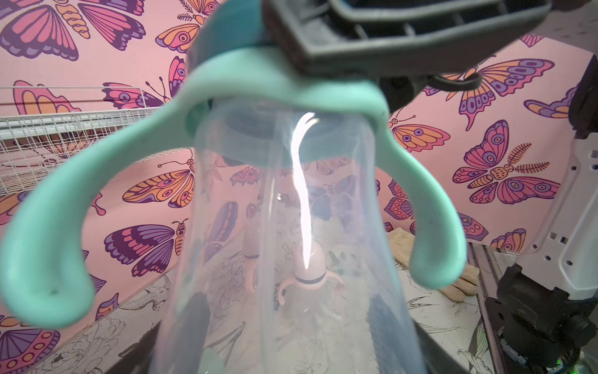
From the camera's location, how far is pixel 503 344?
35.9 cm

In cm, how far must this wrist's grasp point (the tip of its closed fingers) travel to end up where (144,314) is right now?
54.8

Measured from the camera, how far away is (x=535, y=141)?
479 mm

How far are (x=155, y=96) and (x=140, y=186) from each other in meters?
0.225

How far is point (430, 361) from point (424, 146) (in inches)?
25.93

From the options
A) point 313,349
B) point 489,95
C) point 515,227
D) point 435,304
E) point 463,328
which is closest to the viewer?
point 313,349

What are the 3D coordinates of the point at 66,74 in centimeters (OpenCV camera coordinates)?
(-43.7, -20.1, 41.0)

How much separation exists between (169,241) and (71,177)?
662 millimetres

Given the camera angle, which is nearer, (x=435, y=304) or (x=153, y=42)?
(x=435, y=304)

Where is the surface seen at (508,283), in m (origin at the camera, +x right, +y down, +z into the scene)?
(0.346, 0.148, 0.330)

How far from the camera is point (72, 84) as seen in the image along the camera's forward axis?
0.420 metres

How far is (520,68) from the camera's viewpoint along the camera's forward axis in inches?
18.00

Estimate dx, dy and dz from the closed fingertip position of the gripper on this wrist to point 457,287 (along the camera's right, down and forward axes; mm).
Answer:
(380, 168, 374)

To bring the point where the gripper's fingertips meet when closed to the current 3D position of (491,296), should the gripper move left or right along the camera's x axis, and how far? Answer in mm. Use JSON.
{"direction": "right", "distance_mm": 437}

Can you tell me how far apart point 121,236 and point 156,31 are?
49.5 cm

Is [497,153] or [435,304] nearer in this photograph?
[435,304]

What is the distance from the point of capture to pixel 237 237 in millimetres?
67

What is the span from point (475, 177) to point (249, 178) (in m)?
0.705

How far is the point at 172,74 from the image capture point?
1.929 feet

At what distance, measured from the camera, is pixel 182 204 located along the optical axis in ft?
2.126

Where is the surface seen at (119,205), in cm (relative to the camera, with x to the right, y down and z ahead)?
(-40.9, 5.0, 50.7)

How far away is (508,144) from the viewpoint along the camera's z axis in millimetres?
504

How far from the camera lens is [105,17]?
0.453 m

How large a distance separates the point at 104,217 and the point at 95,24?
39.0cm

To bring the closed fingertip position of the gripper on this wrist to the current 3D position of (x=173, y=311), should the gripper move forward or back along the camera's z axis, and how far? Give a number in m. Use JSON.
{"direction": "back", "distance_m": 0.038}

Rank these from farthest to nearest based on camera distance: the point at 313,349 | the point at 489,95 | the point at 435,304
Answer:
the point at 489,95 → the point at 435,304 → the point at 313,349
